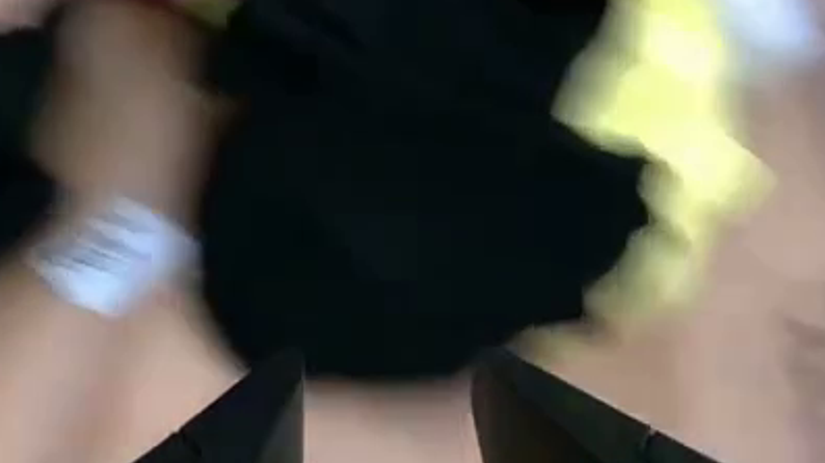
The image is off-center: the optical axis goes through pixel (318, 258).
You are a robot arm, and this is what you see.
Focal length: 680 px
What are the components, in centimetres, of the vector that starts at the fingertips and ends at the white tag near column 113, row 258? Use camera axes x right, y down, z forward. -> [-9.8, -1.9, 17.2]
